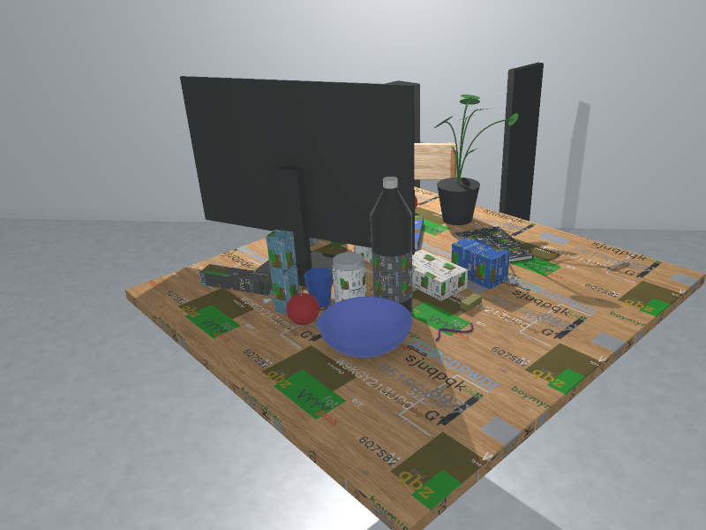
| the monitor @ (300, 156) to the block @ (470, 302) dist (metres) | 0.52 |
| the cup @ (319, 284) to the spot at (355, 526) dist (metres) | 1.02 |
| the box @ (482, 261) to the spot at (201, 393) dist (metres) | 1.65 |
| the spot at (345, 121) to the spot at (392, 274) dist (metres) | 0.35 |
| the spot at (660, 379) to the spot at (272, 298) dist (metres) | 1.92 |
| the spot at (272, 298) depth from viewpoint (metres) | 1.40 |
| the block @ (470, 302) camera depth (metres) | 1.32 |
